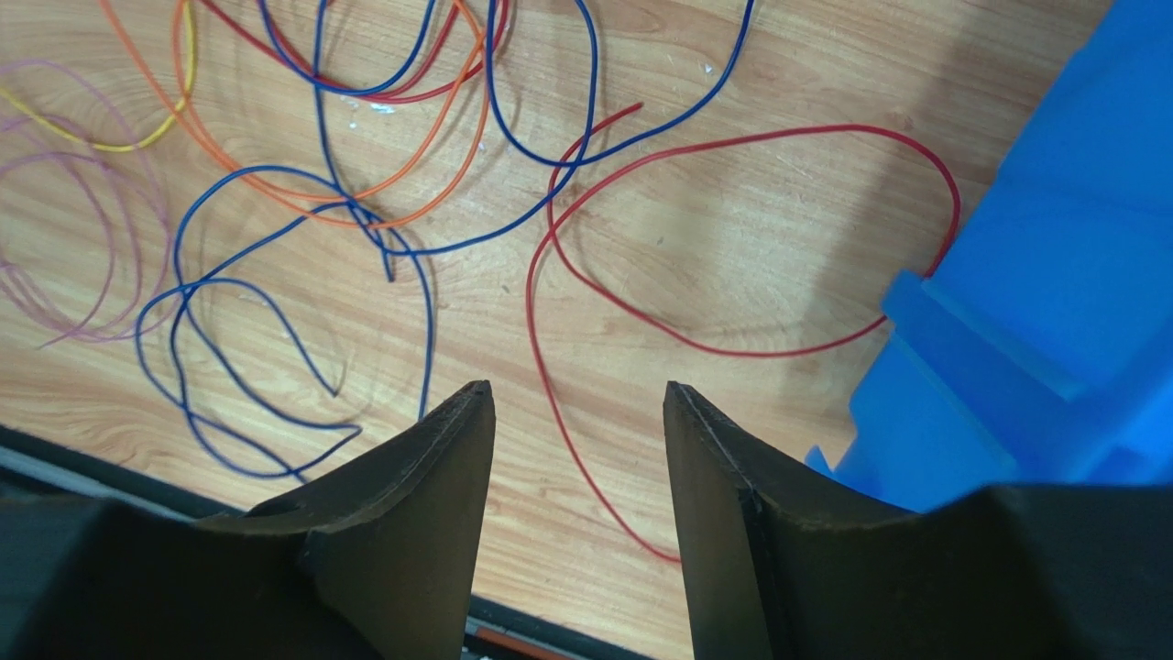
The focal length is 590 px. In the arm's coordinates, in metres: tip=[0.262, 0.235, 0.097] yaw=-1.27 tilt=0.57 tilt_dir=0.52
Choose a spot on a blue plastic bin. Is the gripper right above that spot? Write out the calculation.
Blue plastic bin: pixel (1015, 390)
Going straight down, the gripper lands at: (609, 302)
Offset right in the picture ≈ 0.096 m
Offset up in the picture ≈ 0.010 m, ignoring height (the point only appears below the landing spot because of the viewpoint)
Picture right, in the arm's axes = (cos(yaw), sin(yaw)) = (cos(-1.27), sin(-1.27)) = (0.296, -0.955)
Picture up, in the arm's axes = (-sin(yaw), cos(yaw)) = (0.955, 0.296)
Move = offset right · picture right + offset up · picture up = 0.096 · (0.296, -0.955) + 0.010 · (0.955, 0.296) = (0.038, -0.089) m
New position = tip + move = (0.262, 0.235) + (0.038, -0.089) = (0.300, 0.146) m
Length of the move = √(0.038² + (-0.089)²) = 0.097 m
Lined up (within 0.02 m)? 0.097 ≥ 0.02, so no
